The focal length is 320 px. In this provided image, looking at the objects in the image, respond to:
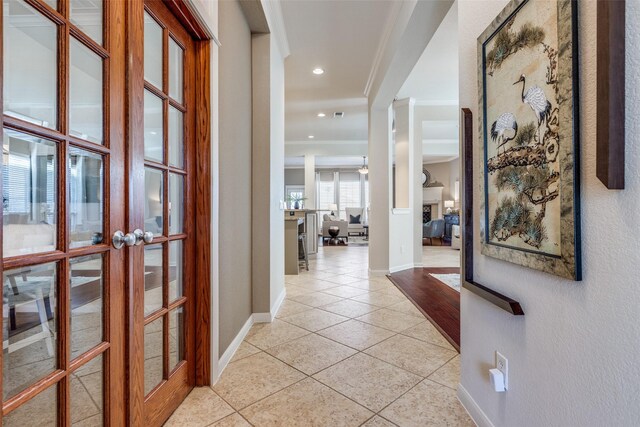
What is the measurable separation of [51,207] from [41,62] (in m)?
0.39

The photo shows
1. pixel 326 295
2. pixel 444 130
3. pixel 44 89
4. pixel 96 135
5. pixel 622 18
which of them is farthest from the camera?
pixel 444 130

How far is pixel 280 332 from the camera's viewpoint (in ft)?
8.25

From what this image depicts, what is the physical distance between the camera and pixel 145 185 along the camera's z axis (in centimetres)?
131

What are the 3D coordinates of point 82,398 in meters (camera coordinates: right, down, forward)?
(-0.75, 0.58, 0.99)

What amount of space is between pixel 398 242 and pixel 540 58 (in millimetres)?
4127

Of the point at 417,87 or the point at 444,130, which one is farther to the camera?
the point at 444,130

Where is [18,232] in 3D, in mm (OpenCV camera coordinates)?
(-757, 48, 795)

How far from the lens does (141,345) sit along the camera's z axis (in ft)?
4.10

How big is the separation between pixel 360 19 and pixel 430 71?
5.44 feet

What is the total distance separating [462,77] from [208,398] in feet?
6.80

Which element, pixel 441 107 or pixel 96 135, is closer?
pixel 96 135

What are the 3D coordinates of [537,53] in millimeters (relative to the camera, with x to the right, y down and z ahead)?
(695, -511, 1012)

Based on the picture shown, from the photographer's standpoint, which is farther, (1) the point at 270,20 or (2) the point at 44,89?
(1) the point at 270,20

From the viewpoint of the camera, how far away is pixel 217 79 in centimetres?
180

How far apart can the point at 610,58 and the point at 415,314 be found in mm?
2584

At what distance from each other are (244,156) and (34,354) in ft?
5.99

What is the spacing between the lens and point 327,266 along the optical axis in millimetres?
5492

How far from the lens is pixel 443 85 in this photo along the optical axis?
4766mm

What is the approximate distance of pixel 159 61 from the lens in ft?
4.64

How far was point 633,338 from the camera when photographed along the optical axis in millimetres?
728

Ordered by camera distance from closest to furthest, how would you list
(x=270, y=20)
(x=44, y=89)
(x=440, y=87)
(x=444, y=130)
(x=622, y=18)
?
(x=622, y=18)
(x=44, y=89)
(x=270, y=20)
(x=440, y=87)
(x=444, y=130)

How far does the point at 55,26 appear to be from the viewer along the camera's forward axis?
2.89 feet
